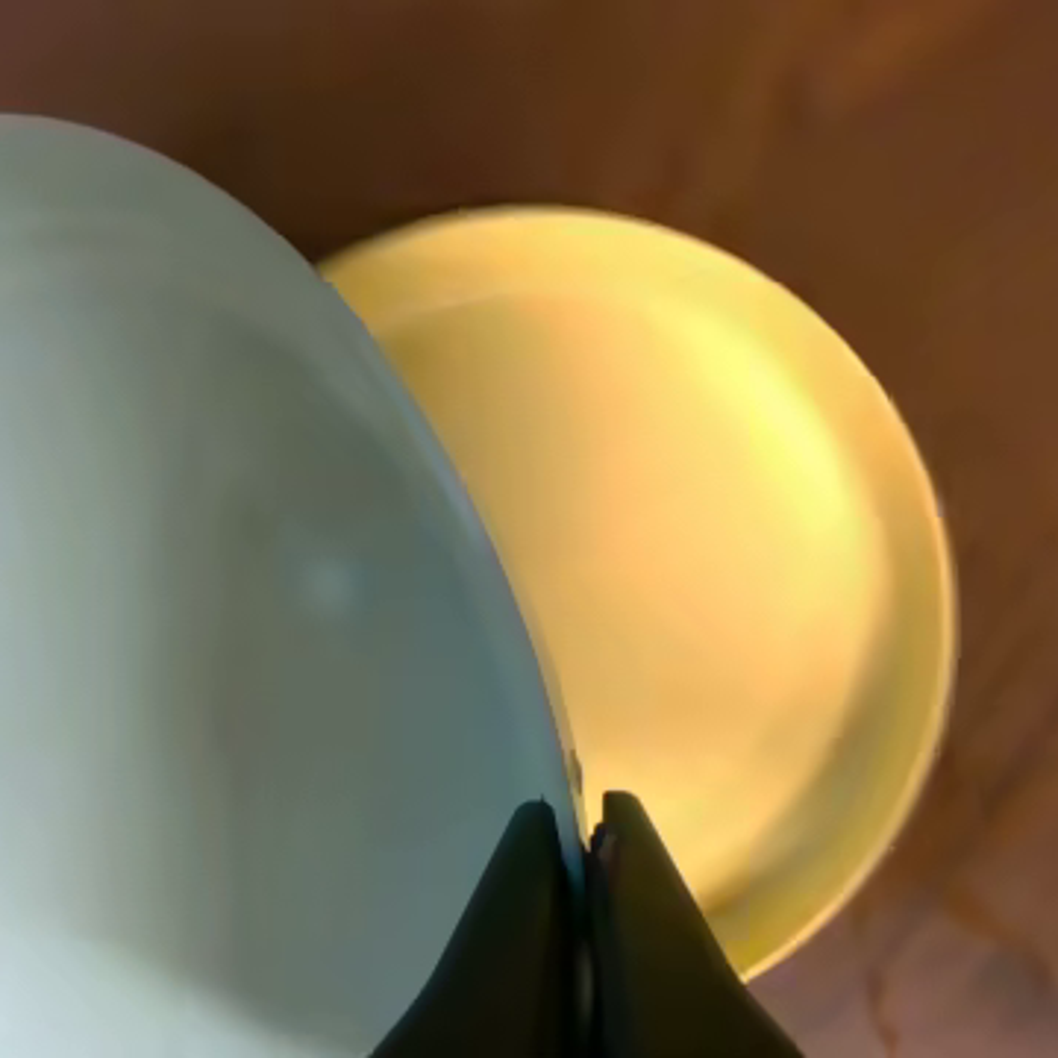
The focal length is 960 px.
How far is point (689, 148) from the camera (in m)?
0.268
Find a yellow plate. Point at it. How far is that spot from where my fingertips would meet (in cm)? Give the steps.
Where the fingertips would meet: at (550, 875), depth ≈ 9.5 cm
Yellow plate: at (668, 427), depth ≈ 24.1 cm
Ahead = object depth - fingertip depth = 24.1 - 9.5 = 14.6 cm
Right of the fingertips ≈ 2.9 cm
Down from the fingertips ≈ -5.9 cm
Total distance = √(ahead² + right² + down²) = √(14.6² + 2.9² + (-5.9)²) = 16.0 cm
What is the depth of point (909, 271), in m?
0.257
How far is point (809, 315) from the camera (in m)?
0.231
